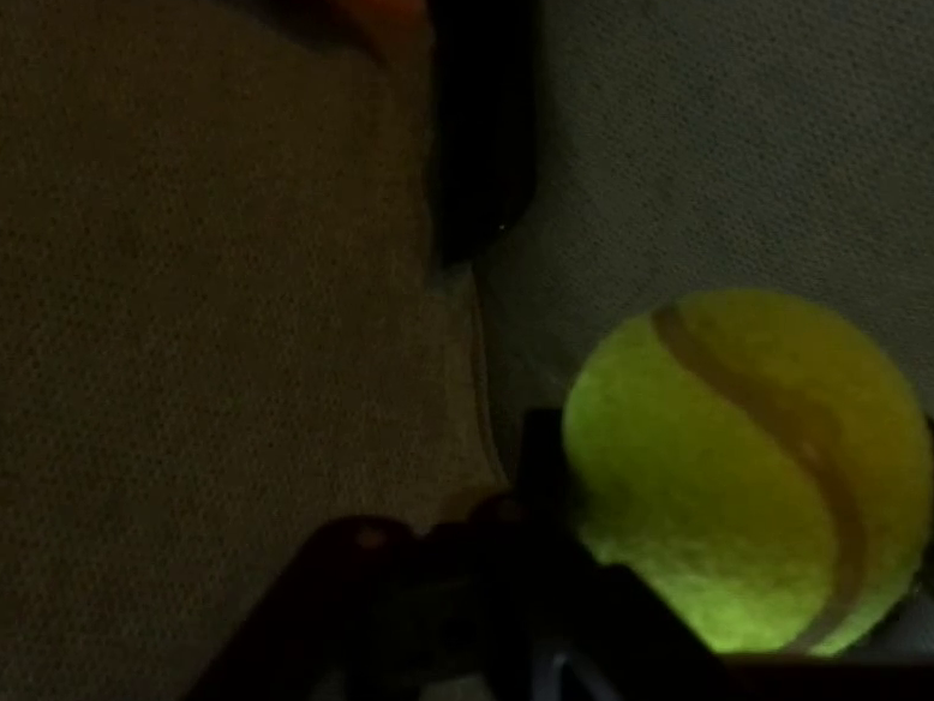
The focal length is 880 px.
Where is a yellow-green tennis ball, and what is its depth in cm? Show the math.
Location: (748, 443)
Edge pixels: (600, 345), (908, 585)
Size in the image = √((908 - 600)² + (585 - 345)²) = 390 px
True size ≈ 6.1 cm
Distance = focal length · true size / size in the image = 880 · 6.1 / 390 = 13.8 cm
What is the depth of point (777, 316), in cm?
14.2
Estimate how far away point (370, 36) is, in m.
0.340
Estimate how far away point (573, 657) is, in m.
0.091
